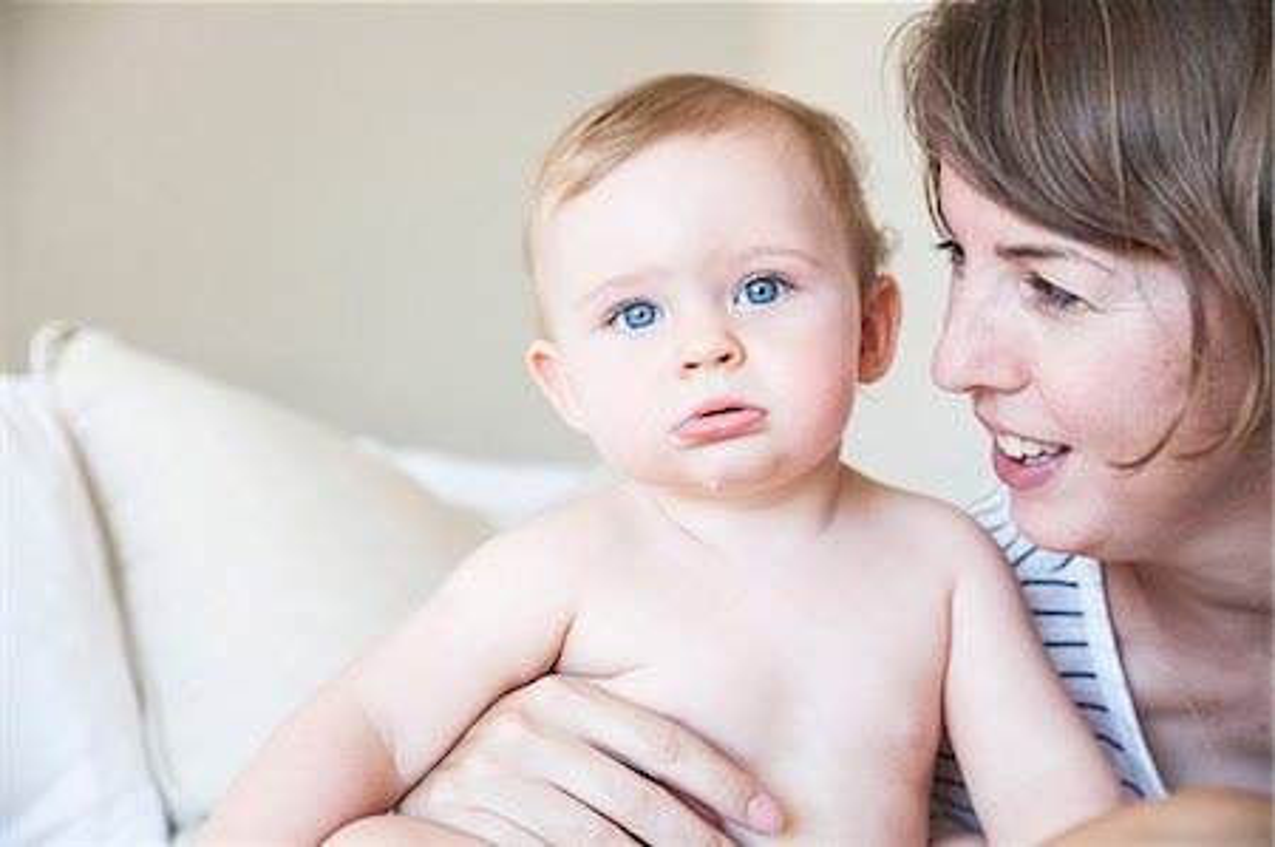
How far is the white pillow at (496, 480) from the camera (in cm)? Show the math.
Edges: (359, 446), (608, 473)
Real size ≈ 28.6 cm
Size in pixels = √((608 - 359)² + (473 - 446)²) = 250 px
Focal length ≈ 1650 px
Depth = focal length · real size / size in pixels = 1650 · 28.6 / 250 = 188.8 cm
